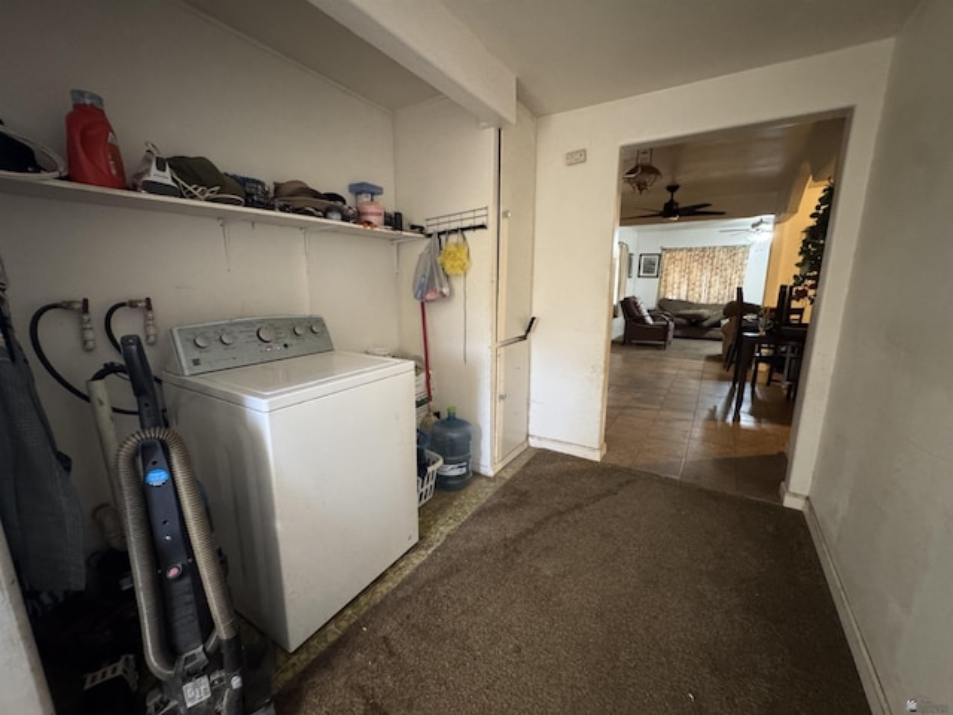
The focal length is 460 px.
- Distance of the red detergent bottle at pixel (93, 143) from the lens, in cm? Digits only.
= 129
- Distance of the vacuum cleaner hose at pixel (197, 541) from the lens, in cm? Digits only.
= 109
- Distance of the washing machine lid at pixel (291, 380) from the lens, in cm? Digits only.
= 143
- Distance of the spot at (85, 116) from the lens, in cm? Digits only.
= 128
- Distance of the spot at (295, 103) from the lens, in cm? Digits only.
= 202
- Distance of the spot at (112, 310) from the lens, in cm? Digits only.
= 153
